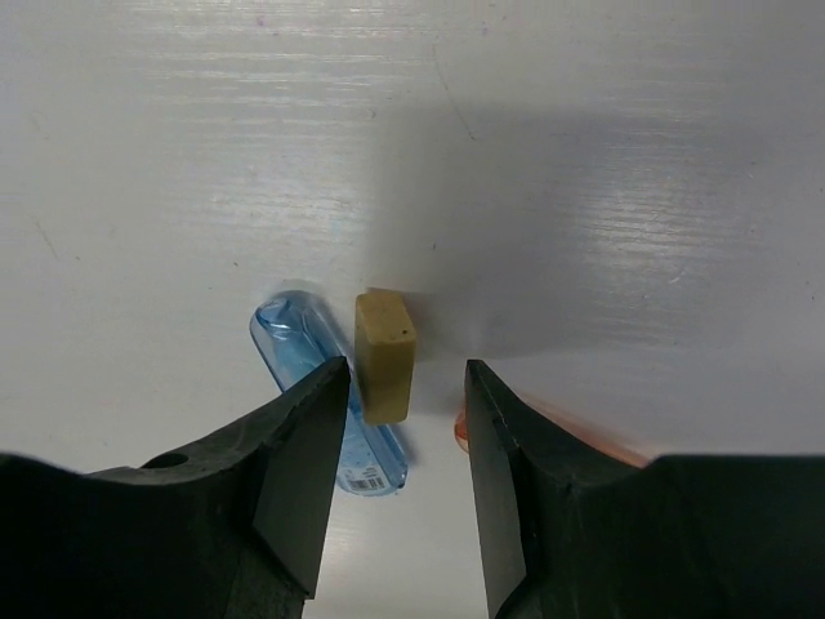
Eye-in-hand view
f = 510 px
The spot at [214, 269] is 0.0 centimeters above the tabletop.
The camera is 11.8 centimeters above the tabletop.
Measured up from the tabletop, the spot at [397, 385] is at 1.9 centimeters.
